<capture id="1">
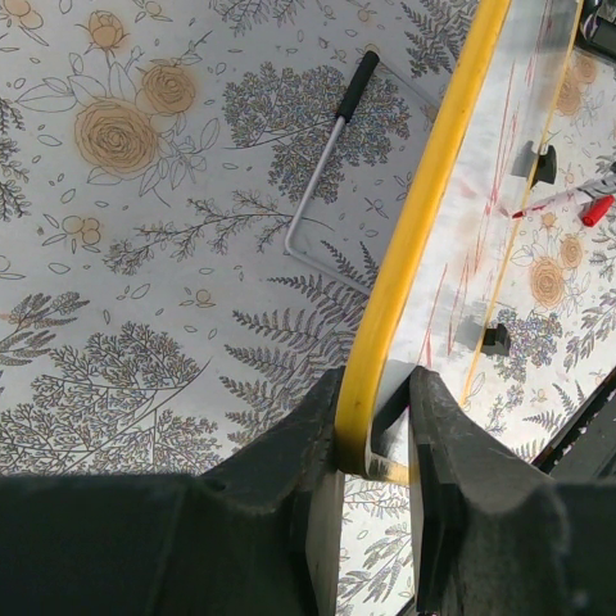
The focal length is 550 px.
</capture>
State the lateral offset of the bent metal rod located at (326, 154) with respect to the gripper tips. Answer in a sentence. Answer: It's 3.9 centimetres to the left.
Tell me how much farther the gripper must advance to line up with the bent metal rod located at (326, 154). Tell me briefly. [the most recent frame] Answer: 21.9 centimetres more.
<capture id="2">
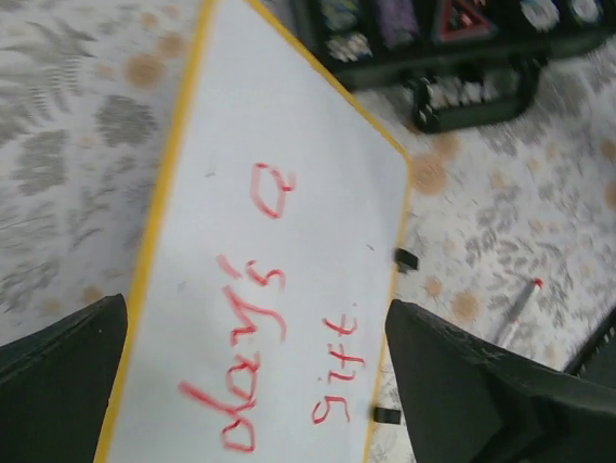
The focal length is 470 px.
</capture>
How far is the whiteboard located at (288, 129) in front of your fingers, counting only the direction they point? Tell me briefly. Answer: Looks like 17.6 centimetres.
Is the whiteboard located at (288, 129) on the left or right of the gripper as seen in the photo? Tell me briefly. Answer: Right, no doubt.
